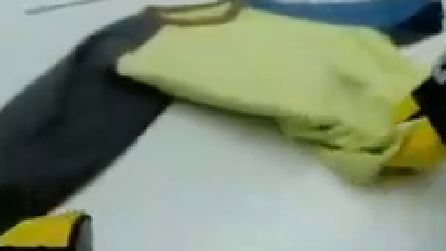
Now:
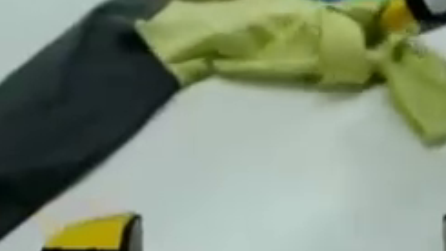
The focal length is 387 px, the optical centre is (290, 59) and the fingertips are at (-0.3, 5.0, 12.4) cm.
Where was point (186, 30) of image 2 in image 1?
[178, 53]
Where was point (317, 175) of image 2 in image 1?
[308, 187]
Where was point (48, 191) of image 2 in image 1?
[49, 202]
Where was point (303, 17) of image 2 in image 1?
[293, 38]
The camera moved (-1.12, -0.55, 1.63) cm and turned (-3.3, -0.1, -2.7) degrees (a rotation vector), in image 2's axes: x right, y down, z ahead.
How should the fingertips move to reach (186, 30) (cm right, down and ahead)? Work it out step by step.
Same point in image 1: (178, 53)
Lens distortion: small
With the camera's turn undone = (178, 53) rotated by (3.3, 0.1, 2.7) degrees = (179, 25)
Disparity in x = 179 − 186 = -7 px, too small to triangulate
Estimated depth ≈ 35.2 cm
Right of the camera ≈ -9.7 cm
Down from the camera ≈ -2.7 cm
Offset = (right, down, depth) − fingertips = (-9.7, -2.7, 35.2) − (-0.3, 5.0, 12.4) = (-9.4, -7.7, 22.8) cm
Would the fingertips close on that exact spot? no
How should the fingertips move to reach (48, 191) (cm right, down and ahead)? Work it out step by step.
Same point in image 1: (49, 202)
Lens distortion: too large to triangulate
Estimated depth ≈ 19.0 cm
Right of the camera ≈ -14.6 cm
Down from the camera ≈ 8.0 cm
Offset = (right, down, depth) − fingertips = (-14.6, 8.0, 19.0) − (-0.3, 5.0, 12.4) = (-14.3, 3.0, 6.6) cm
Would the fingertips close on that exact spot? no
